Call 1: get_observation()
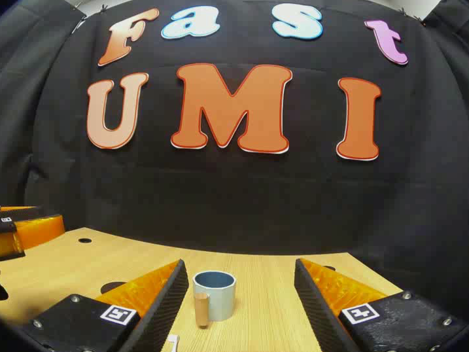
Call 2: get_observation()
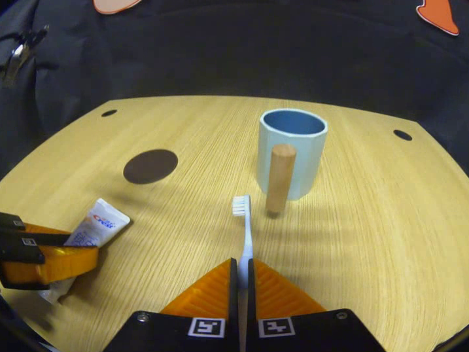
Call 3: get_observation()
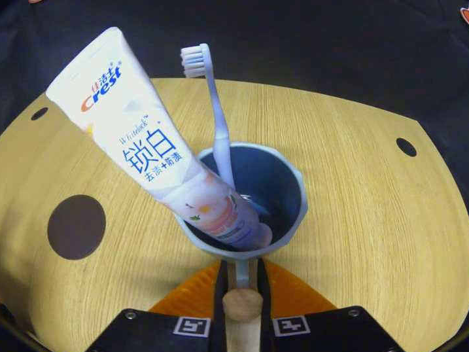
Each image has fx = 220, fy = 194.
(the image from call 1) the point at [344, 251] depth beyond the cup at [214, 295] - 339 mm.
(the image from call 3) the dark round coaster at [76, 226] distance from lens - 186 mm.
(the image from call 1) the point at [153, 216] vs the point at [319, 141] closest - The point at [319, 141].
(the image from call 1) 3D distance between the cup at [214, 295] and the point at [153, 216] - 422 mm.
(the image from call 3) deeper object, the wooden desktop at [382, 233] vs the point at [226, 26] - The point at [226, 26].
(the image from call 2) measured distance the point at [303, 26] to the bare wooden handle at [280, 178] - 400 mm.
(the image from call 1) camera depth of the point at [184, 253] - 601 mm.
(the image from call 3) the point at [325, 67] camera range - 295 mm.
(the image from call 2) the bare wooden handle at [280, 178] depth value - 185 mm.
